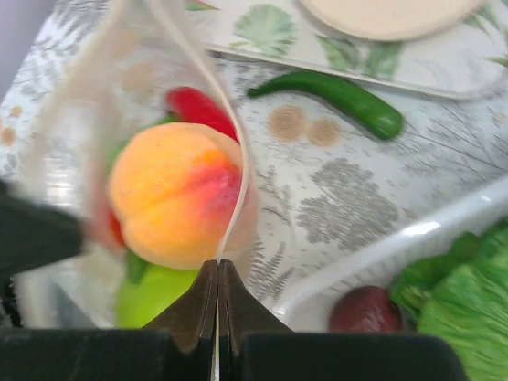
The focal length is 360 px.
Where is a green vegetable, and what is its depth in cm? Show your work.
Pixel: (359, 104)
Opposite edges: (270, 79), (403, 122)
Size in the image = sqrt((403 - 270)**2 + (122 - 79)**2) = 140 px
Actual size ~ 13.8 cm
Distance = focal length * actual size / size in the image = 360 * 13.8 / 140 = 35.5 cm
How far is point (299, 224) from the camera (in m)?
0.374
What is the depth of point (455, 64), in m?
0.325
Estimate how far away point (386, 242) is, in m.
0.249
